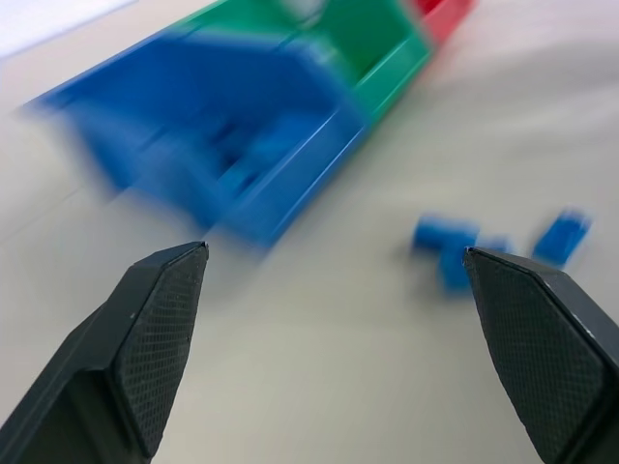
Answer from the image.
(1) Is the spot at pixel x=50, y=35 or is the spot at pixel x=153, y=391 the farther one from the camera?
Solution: spot at pixel x=50, y=35
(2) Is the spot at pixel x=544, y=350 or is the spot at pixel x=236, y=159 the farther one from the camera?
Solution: spot at pixel x=236, y=159
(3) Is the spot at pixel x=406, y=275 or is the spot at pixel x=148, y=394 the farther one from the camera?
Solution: spot at pixel x=406, y=275
